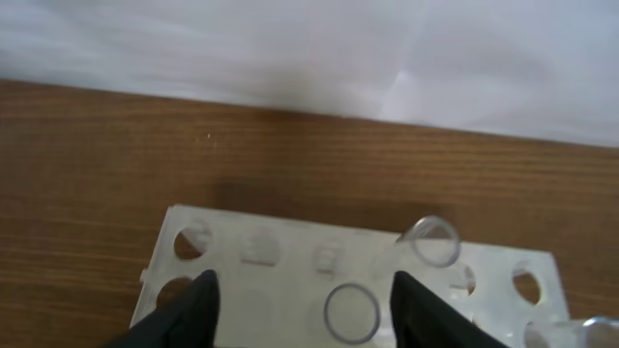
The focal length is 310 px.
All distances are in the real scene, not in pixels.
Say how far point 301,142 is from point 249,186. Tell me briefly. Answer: Roughly 61mm.
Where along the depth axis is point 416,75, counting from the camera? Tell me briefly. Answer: Approximately 245mm.
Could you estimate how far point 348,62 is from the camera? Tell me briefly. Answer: It's about 240mm away.
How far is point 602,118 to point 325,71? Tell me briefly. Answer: 244mm or so.
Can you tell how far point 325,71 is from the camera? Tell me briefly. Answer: I'd say 249mm.
